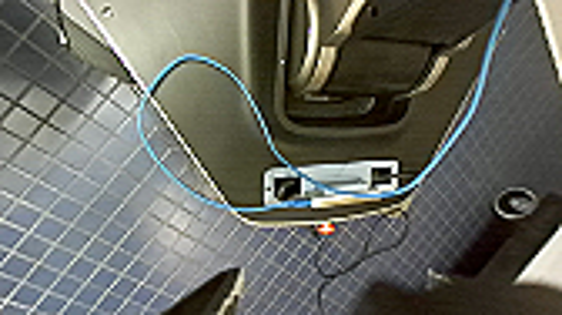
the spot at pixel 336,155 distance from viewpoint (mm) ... 409
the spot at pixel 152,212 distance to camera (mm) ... 656
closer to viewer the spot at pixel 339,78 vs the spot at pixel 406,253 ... spot at pixel 339,78
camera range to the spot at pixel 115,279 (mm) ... 663
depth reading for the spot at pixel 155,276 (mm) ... 697
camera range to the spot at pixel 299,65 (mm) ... 312
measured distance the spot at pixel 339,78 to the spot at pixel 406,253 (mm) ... 886
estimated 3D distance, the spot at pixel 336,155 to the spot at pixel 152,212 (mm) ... 447
